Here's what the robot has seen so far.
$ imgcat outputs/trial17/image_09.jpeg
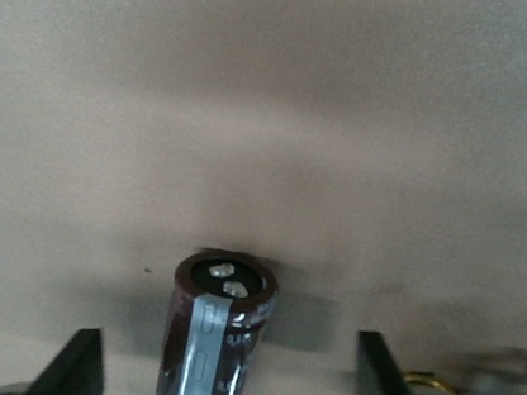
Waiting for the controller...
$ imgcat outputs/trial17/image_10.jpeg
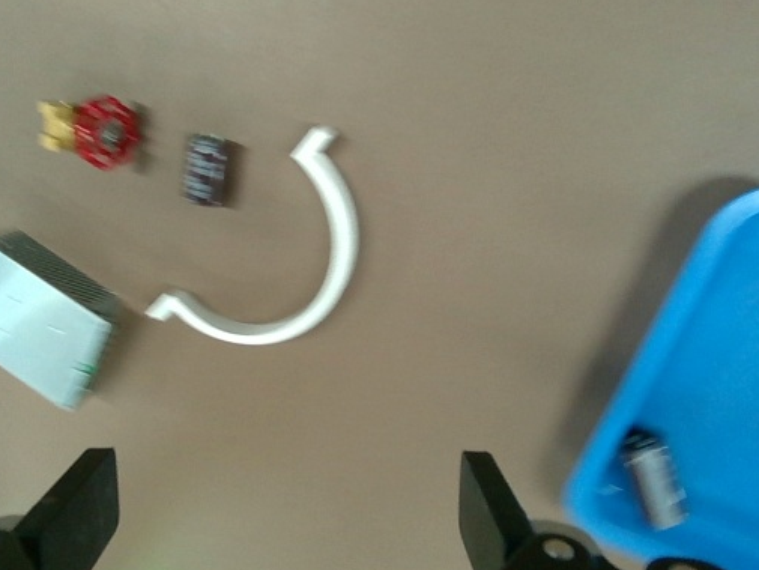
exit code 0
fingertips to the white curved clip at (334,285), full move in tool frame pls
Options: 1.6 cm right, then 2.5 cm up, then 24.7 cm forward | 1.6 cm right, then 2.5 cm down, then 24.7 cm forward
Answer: 1.6 cm right, then 2.5 cm up, then 24.7 cm forward
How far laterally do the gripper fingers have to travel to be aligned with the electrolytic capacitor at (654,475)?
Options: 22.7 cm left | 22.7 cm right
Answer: 22.7 cm right
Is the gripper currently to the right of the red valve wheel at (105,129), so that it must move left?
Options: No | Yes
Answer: Yes
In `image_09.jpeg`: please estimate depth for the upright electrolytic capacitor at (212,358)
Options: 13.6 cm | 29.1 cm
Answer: 13.6 cm
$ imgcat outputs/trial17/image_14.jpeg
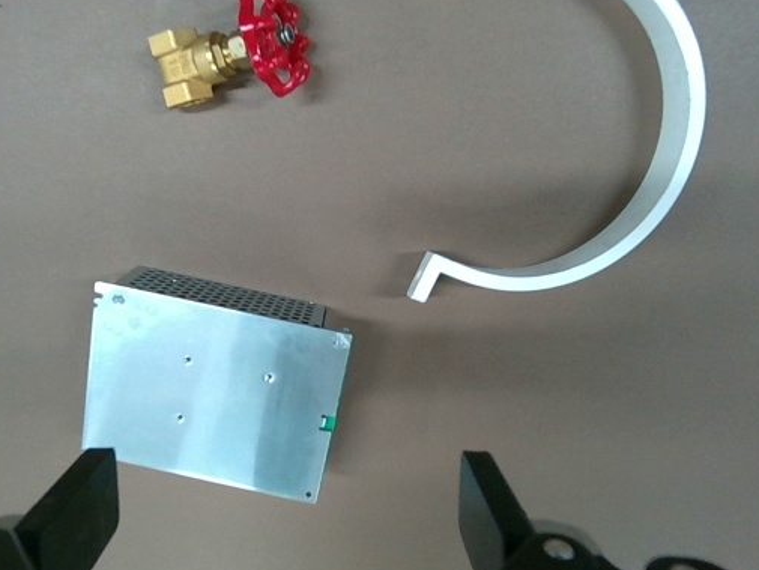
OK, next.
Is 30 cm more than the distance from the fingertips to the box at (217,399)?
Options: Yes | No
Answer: Yes
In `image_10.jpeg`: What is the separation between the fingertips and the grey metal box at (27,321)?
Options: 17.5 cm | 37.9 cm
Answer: 37.9 cm
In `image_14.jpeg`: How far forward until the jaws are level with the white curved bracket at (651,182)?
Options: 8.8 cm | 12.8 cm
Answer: 12.8 cm
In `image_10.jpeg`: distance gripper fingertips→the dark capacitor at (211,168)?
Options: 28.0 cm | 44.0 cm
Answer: 28.0 cm
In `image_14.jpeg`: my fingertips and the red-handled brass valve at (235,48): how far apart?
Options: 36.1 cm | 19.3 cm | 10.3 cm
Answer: 19.3 cm
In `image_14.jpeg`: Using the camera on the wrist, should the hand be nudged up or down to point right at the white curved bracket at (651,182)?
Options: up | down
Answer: up
